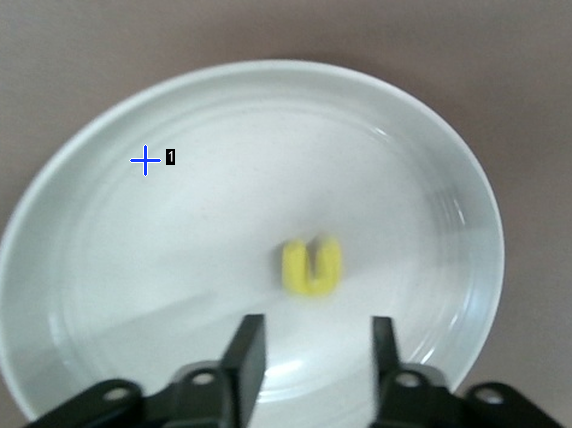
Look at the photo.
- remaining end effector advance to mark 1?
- 14 mm
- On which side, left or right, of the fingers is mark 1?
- left
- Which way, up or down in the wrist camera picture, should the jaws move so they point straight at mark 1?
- up
